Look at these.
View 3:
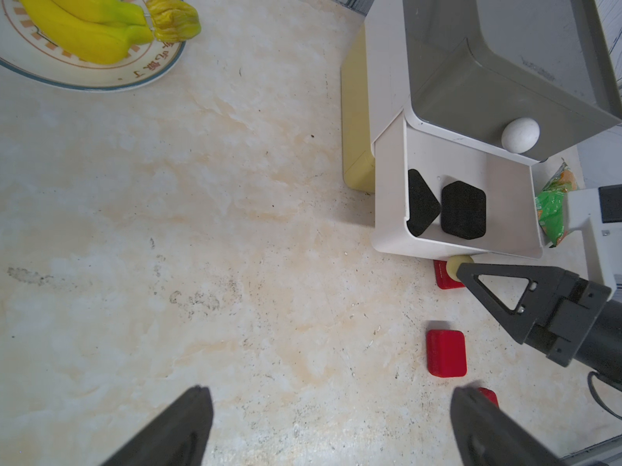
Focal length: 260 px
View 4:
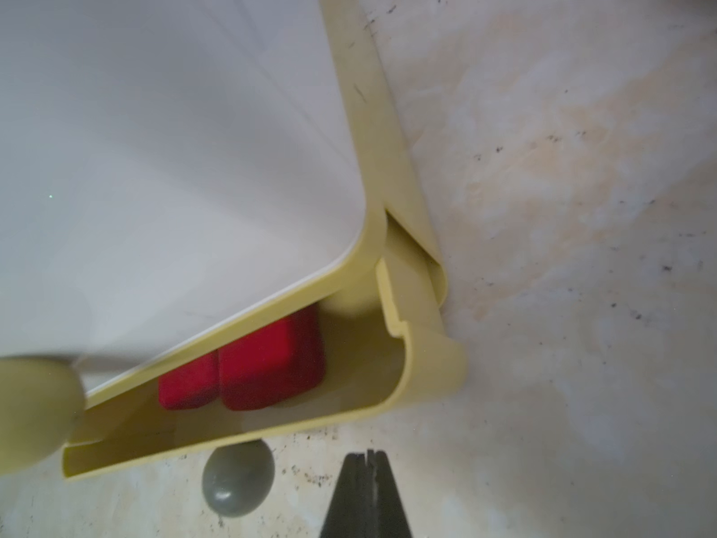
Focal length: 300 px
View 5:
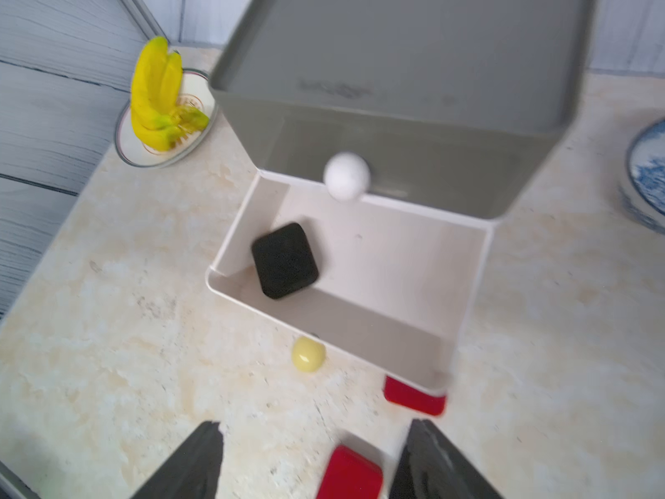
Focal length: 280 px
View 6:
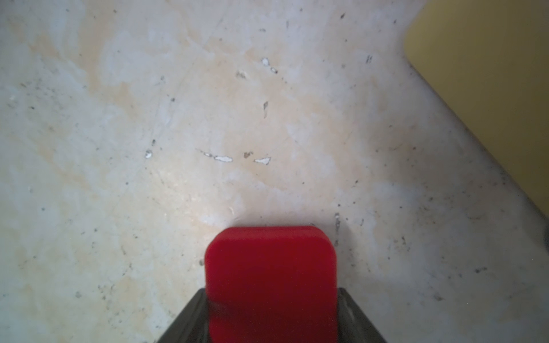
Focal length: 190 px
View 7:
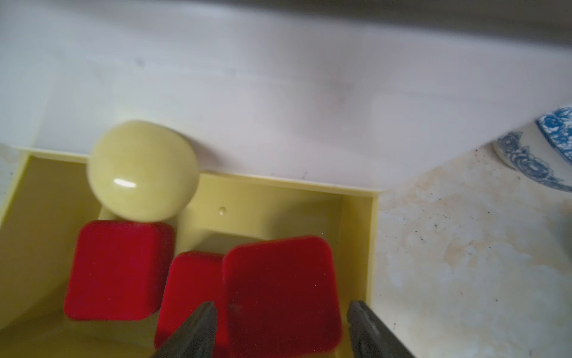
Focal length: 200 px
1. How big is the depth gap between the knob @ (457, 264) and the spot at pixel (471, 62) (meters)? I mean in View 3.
0.071 metres
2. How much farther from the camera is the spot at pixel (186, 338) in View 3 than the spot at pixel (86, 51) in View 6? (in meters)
0.156 metres
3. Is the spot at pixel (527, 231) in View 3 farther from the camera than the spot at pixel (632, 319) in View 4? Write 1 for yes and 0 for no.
1
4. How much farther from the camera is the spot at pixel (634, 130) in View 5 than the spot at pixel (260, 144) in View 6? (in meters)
0.249 metres
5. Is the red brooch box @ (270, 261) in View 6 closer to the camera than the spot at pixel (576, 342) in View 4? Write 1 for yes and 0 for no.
1
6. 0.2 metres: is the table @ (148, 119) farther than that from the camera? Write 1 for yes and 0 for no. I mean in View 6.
0
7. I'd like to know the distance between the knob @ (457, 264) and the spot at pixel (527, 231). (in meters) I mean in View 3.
0.104 metres
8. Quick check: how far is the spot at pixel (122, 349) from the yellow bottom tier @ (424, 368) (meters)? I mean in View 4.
0.090 metres
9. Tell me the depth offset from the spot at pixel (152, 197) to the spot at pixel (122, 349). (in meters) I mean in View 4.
0.043 metres
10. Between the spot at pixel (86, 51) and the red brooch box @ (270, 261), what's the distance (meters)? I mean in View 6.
0.142 metres
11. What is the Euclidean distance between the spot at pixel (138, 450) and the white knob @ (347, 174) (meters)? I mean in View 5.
0.389 metres
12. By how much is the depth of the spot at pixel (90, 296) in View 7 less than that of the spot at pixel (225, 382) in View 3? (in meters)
0.139 metres
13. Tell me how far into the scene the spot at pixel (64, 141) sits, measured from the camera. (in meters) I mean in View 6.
0.109 metres
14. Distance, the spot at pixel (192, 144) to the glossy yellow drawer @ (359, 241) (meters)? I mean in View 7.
0.099 metres
